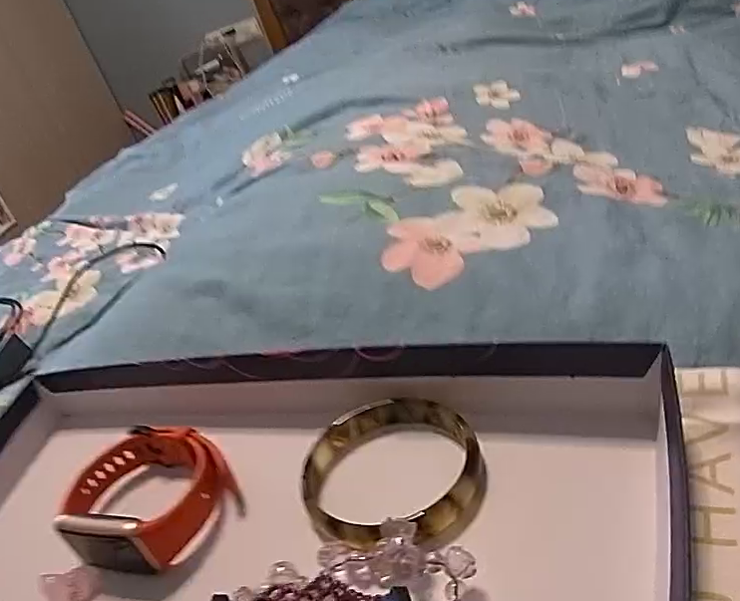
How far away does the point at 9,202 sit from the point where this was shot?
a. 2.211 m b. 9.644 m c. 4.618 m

a.

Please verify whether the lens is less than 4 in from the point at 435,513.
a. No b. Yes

a.

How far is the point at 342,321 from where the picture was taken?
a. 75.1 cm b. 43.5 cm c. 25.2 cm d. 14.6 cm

b.

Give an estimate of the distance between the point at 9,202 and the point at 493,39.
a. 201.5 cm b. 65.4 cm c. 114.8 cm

a.

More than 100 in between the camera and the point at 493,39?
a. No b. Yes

a.

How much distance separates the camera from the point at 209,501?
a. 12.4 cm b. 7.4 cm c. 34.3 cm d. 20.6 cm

d.

